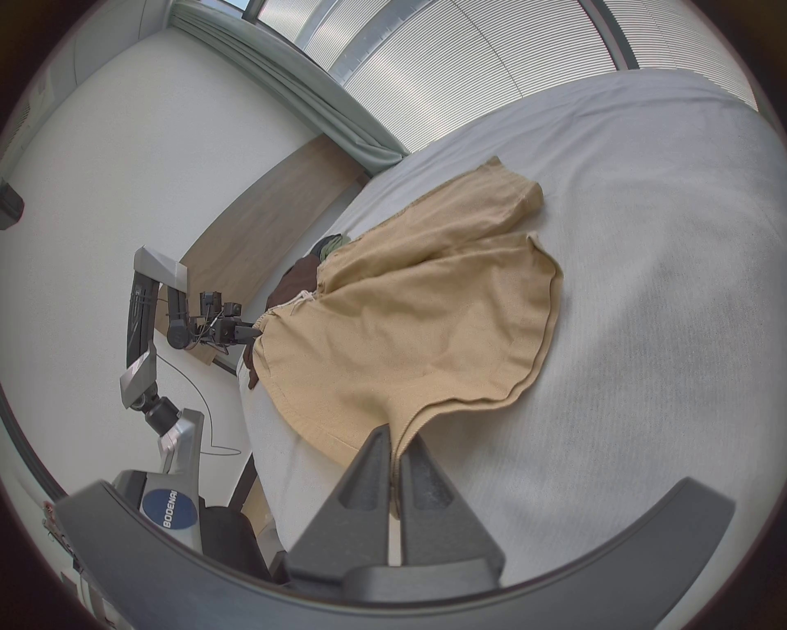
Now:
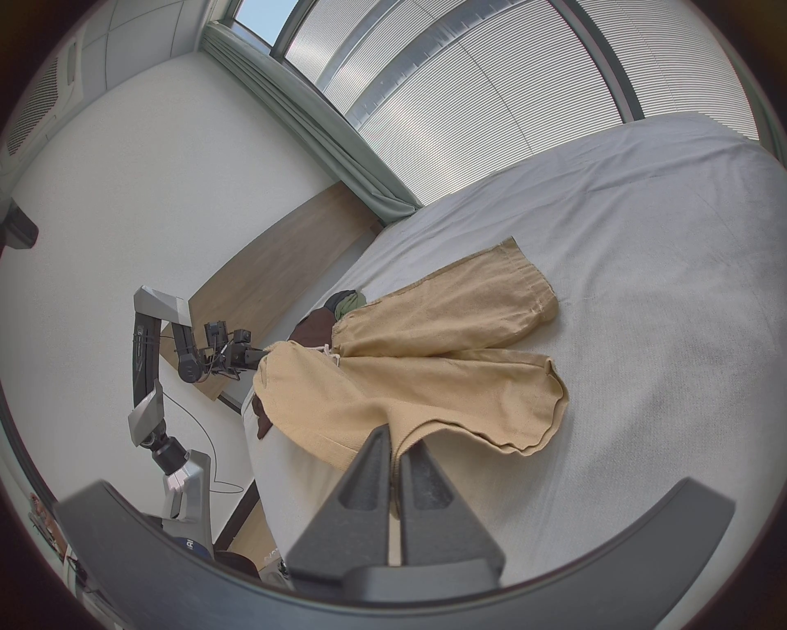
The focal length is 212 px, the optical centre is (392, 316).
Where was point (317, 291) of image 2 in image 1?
[304, 244]
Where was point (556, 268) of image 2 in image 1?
[541, 173]
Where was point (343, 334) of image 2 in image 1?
[327, 270]
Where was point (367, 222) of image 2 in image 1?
[353, 174]
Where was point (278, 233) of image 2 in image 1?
[261, 191]
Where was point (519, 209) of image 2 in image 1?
[505, 137]
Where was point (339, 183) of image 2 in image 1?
[321, 135]
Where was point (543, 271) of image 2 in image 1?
[527, 176]
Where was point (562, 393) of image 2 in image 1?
[555, 271]
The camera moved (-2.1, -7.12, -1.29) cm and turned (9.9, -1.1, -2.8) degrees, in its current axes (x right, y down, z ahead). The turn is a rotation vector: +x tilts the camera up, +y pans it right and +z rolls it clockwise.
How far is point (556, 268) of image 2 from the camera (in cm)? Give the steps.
Same point in image 1: (541, 173)
Lens distortion: too large to triangulate
Estimated depth ≈ 24.4 cm
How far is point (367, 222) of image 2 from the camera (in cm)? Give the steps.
Same point in image 1: (353, 174)
Lens distortion: too large to triangulate
Estimated depth ≈ 141.6 cm
